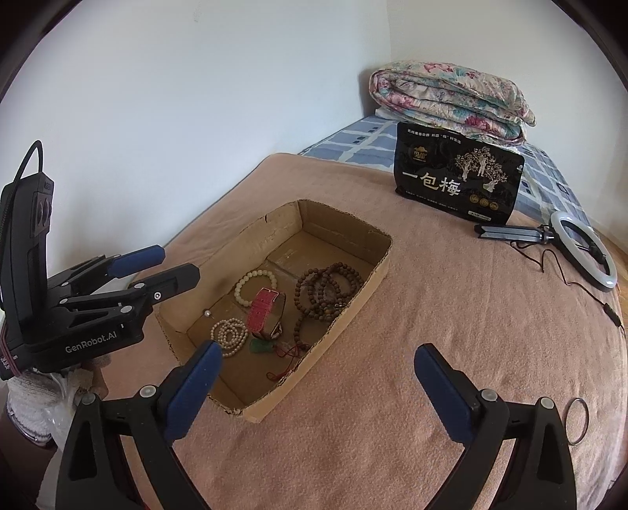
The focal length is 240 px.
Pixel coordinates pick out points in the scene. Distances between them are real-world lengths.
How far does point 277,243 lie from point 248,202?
0.17 metres

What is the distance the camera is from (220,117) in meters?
0.42

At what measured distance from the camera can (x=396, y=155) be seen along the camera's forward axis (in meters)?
0.39

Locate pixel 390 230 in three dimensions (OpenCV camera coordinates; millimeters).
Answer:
(122, -69, 379)

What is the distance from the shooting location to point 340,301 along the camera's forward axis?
281 mm

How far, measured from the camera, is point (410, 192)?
42.8 centimetres

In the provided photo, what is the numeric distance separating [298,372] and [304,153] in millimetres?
639

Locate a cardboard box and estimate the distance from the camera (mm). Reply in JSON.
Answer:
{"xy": [377, 271], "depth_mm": 254}

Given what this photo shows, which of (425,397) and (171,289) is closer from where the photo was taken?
(171,289)

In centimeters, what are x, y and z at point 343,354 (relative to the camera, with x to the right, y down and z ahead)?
(3.0, 9.1, 25.4)

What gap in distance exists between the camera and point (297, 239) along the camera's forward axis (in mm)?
375

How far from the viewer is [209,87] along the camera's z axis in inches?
14.01

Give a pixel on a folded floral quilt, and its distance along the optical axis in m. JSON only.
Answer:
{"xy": [451, 98], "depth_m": 0.686}

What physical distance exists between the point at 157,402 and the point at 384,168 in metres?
0.61

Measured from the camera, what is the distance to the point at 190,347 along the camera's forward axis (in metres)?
0.26

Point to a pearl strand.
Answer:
[230,332]

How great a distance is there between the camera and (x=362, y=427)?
0.20m

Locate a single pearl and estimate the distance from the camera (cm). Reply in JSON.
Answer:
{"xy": [207, 312], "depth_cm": 29.4}

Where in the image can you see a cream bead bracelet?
(255, 288)

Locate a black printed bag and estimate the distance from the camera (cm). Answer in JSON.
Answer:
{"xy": [457, 177], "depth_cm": 34.5}

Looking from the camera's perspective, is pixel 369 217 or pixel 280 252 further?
pixel 369 217

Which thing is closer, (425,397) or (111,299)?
(111,299)

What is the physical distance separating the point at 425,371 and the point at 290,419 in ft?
0.57
